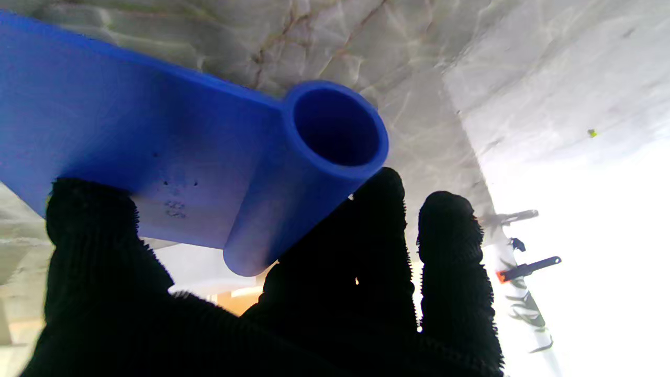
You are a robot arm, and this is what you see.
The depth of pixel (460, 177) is 16.9 cm.
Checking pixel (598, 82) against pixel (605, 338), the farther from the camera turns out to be pixel (605, 338).
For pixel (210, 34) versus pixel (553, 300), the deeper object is pixel (553, 300).
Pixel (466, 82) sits 9.1 cm from the camera.
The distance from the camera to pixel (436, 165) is 14.7 cm.
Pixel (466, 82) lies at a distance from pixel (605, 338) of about 69.8 cm.
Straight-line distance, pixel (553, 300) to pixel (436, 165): 59.1 cm.
